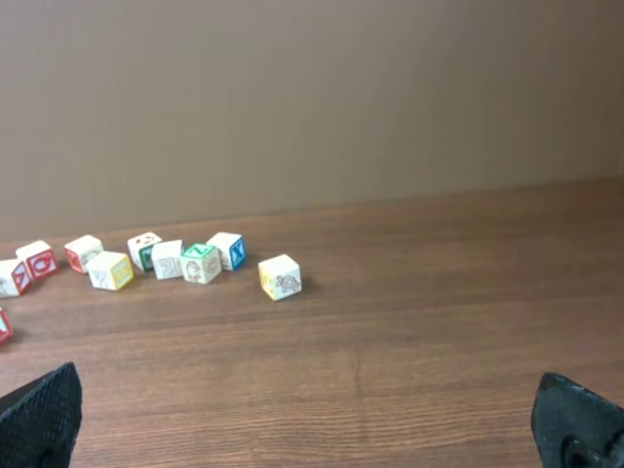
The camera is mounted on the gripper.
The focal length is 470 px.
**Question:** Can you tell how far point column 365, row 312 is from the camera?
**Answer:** Roughly 42.5 centimetres.

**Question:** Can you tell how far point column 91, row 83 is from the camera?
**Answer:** Roughly 54.5 centimetres.

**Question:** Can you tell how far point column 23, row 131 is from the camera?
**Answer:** Roughly 56.2 centimetres.

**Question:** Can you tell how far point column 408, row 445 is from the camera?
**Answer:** Roughly 29.8 centimetres.

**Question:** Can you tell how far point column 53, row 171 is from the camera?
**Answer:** Roughly 58.8 centimetres.

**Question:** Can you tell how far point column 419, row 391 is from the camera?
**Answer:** Roughly 33.7 centimetres.

